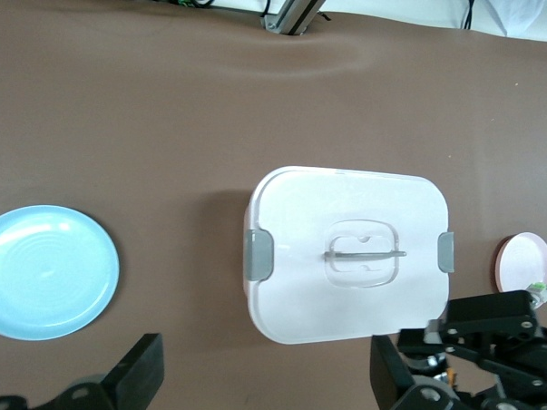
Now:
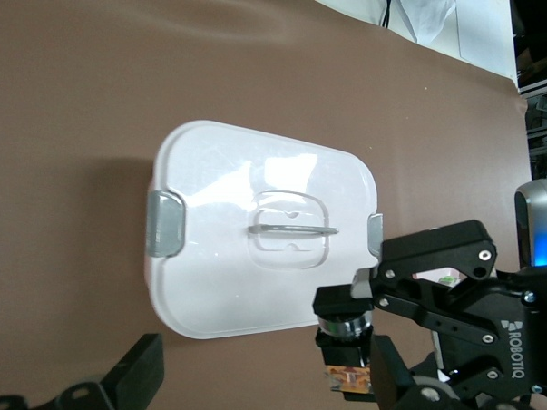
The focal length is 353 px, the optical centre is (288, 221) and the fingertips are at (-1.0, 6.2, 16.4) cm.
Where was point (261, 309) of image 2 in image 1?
[337, 320]
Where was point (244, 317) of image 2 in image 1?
[323, 327]
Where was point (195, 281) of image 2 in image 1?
[282, 299]
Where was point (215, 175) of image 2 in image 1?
[296, 212]
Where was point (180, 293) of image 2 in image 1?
[271, 308]
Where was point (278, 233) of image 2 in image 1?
[351, 258]
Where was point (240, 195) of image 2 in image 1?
[318, 227]
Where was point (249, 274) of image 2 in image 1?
[325, 292]
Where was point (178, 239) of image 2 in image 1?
[268, 267]
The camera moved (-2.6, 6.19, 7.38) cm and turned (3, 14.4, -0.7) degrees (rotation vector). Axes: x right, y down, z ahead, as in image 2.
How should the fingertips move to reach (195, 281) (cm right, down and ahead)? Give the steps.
Match in image 1: (282, 299)
Lens distortion: small
With the camera's turn undone = (282, 299) rotated by (-3, -14.4, 0.7) degrees = (189, 321)
Parallax in y = 321 − 281 = 40 px
Pixels from centre = 321 − 221 = 100 px
Depth = (focal length × move down − pixels from centre × move ahead) ÷ parallax = (353 × 6.19 − 100 × 7.38) ÷ 40 = (2185.07 − 738) ÷ 40 = 1447.07 ÷ 40 = 36.2 cm
Right of the camera = (x − centre x) × depth ÷ focal length = (195 − 288) × 36.2 ÷ 353 = -9.5 cm
Down from the camera = (y − centre y) × depth ÷ focal length = (281 − 221) × 36.2 ÷ 353 = 6.2 cm
From the fingertips = (right, down, depth) − fingertips = (-9.5, 6.2, 36.2) − (-1.0, 6.2, 16.4) = (-8.5, 0.0, 19.8) cm
If I closed now, would that point be between the fingertips? no
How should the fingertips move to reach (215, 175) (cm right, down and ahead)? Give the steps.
Match in image 1: (296, 212)
Lens distortion: small
With the camera's turn undone = (296, 212) rotated by (-3, -14.4, 0.7) degrees = (206, 230)
Parallax in y = 230 − 175 = 55 px
Pixels from centre = 230 − 221 = 9 px
Depth = (focal length × move down − pixels from centre × move ahead) ÷ parallax = (353 × 6.19 − 9 × 7.38) ÷ 55 = (2185.07 − 66.42) ÷ 55 = 2118.65 ÷ 55 = 38.5 cm
Right of the camera = (x − centre x) × depth ÷ focal length = (215 − 288) × 38.5 ÷ 353 = -8.0 cm
Down from the camera = (y − centre y) × depth ÷ focal length = (175 − 221) × 38.5 ÷ 353 = -5.0 cm
From the fingertips = (right, down, depth) − fingertips = (-8.0, -5.0, 38.5) − (-1.0, 6.2, 16.4) = (-7.0, -11.2, 22.1) cm
If I closed now, would that point be between the fingertips? no
